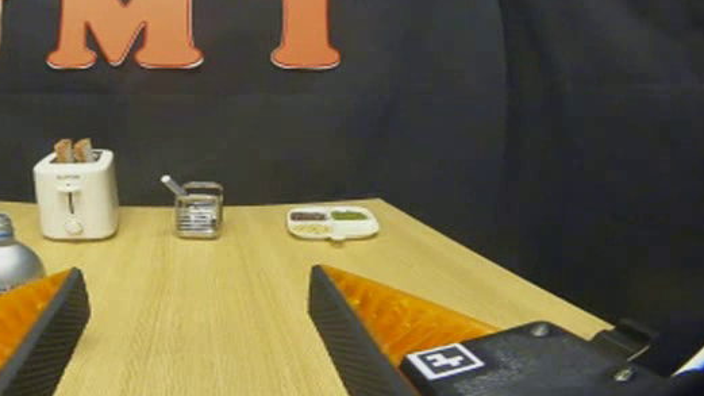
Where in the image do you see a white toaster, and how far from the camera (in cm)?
[76,192], 64.7 cm

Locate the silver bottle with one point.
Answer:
[3, 258]

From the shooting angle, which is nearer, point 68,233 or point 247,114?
point 68,233

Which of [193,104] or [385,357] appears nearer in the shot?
[385,357]

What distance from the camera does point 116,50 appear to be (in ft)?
2.60

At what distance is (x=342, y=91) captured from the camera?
3.127ft

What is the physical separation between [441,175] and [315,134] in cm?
33.7

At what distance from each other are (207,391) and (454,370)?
341 mm

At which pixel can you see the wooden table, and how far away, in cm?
(187, 376), 37.2 cm

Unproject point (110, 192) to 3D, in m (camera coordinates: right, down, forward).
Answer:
(-0.441, 0.000, 0.717)

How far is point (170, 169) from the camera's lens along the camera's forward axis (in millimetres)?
902

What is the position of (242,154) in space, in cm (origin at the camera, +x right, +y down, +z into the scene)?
(-24.1, -10.9, 93.3)

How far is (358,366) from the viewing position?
11.6 centimetres

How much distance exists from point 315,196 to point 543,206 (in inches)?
22.73

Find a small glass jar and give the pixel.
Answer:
(197,210)

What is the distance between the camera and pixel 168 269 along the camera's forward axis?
2.009 feet

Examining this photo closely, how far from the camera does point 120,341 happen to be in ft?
1.32

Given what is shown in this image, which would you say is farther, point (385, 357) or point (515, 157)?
point (515, 157)

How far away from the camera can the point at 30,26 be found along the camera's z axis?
0.71m

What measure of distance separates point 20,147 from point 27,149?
1.9 centimetres

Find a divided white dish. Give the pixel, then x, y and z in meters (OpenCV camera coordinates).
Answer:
(333, 222), at (-0.034, 0.051, 0.819)

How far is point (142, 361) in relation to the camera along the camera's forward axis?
1.242ft
